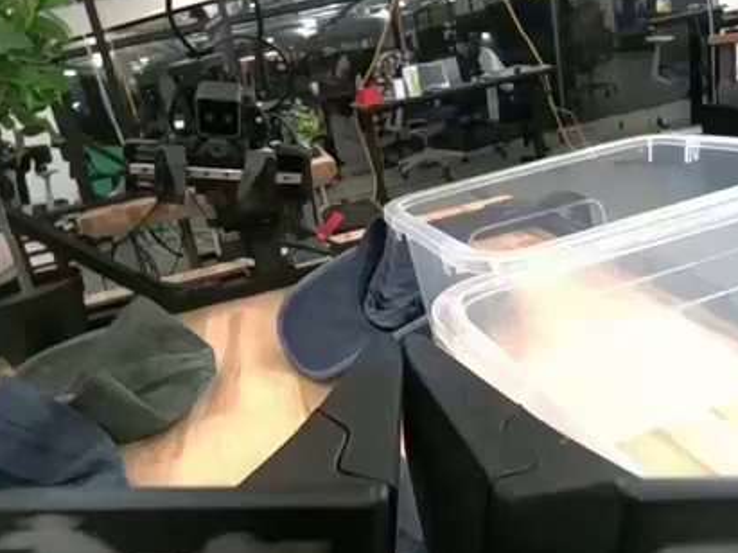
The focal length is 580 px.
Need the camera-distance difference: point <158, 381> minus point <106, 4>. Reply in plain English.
Looks like -3.91 metres.

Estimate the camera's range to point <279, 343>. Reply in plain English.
Depth: 0.60 metres.

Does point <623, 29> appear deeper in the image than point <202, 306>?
yes

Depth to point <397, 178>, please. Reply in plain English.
4.82 metres or so.

